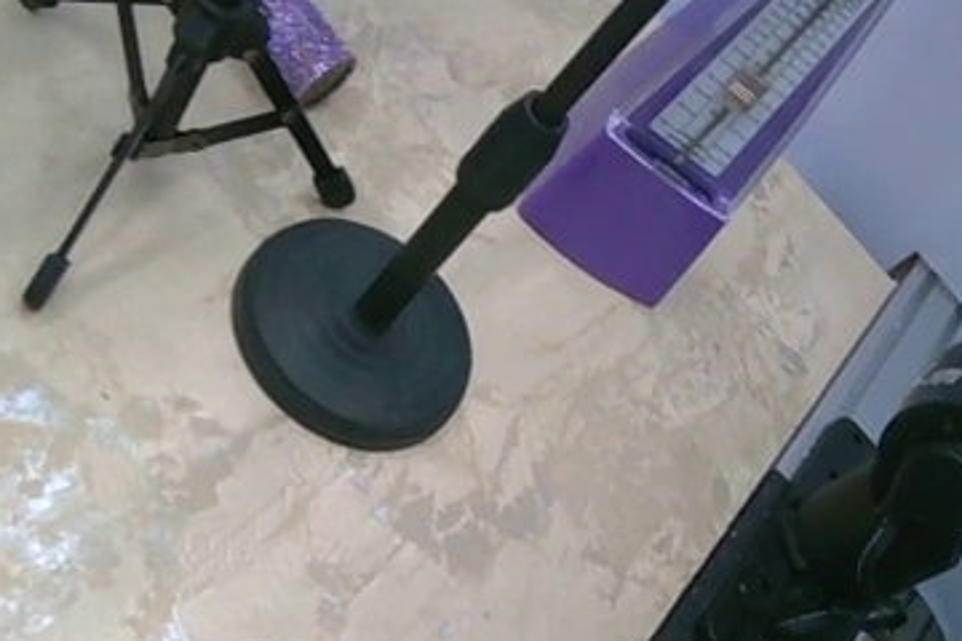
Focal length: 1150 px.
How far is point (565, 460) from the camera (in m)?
0.537
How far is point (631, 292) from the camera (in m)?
0.610
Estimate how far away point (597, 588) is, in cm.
51.3
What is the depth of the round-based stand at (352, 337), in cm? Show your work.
Physical size ≈ 10.6 cm
Opposite edges: (258, 248), (442, 422)
Size in the image = √((442 − 258)² + (422 − 248)²) = 253 px
Depth = focal length × physical size / size in the image = 1150 × 10.6 / 253 = 48.2 cm
